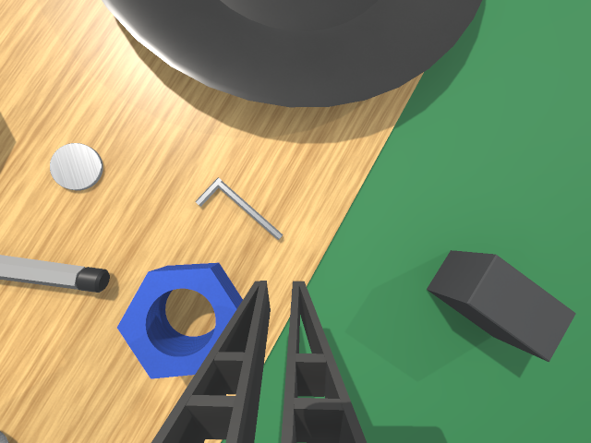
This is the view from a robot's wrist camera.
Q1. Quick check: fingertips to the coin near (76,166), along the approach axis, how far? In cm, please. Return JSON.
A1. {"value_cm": 4}

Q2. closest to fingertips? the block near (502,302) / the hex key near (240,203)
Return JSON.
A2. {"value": "hex key"}

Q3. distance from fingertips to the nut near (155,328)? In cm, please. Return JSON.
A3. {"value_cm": 5}

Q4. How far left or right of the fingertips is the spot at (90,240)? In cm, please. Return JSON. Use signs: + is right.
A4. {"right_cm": -8}

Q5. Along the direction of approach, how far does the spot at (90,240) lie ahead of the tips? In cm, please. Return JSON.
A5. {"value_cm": 3}

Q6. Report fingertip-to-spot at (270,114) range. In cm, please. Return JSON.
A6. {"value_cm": 8}

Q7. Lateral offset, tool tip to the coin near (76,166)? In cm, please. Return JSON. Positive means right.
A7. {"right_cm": -9}

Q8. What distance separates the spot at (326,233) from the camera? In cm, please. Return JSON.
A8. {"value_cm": 13}

